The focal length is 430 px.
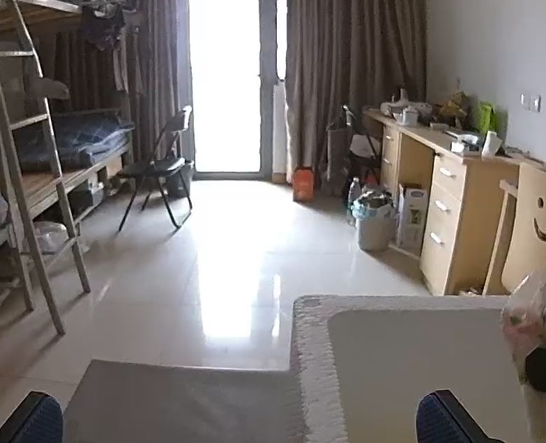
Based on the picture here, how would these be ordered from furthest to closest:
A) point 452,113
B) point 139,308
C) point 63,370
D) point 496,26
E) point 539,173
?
point 452,113, point 496,26, point 139,308, point 63,370, point 539,173

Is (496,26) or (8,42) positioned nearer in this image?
(496,26)

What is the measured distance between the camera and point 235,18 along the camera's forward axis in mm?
3378

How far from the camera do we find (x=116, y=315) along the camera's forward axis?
5.823 feet

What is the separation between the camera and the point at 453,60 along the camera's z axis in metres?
2.788

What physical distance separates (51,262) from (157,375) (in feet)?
4.851

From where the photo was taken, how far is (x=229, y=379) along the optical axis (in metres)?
0.403

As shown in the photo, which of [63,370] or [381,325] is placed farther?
[63,370]

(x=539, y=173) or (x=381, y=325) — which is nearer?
(x=381, y=325)

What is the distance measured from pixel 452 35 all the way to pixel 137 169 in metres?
2.473

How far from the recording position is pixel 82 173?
2489 mm

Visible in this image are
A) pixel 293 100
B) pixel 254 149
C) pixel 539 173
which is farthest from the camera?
pixel 254 149

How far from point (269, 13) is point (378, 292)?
2.548 meters

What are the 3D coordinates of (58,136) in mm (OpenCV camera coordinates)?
(-1545, -654, 2823)

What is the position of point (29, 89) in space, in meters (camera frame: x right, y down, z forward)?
(-1.031, -0.603, 1.587)

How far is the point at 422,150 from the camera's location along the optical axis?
2.376m

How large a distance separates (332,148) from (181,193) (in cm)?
119.3

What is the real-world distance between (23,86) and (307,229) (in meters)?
1.877

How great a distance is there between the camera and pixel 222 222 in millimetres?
2840

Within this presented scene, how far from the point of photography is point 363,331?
24.0 cm

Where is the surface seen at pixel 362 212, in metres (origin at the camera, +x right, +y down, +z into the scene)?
(0.518, -0.059, 2.446)

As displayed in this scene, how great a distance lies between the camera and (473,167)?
1593 millimetres

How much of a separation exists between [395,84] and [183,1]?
1.894 metres
